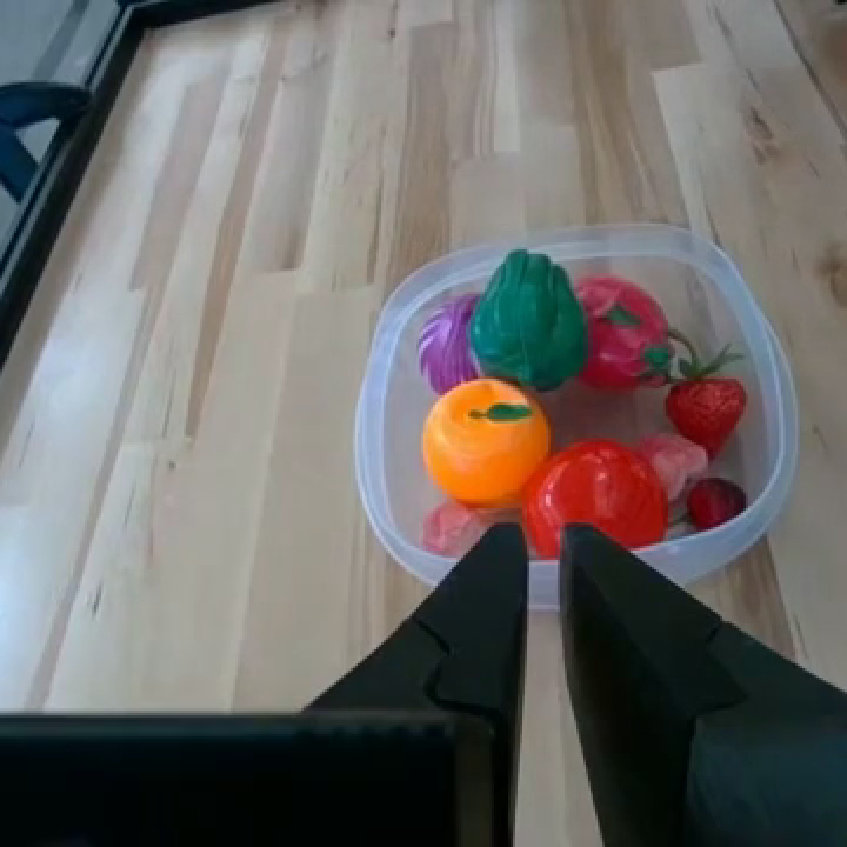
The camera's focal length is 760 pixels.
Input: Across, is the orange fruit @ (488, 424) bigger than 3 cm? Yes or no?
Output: Yes.
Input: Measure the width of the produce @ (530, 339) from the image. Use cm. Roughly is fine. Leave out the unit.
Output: 4
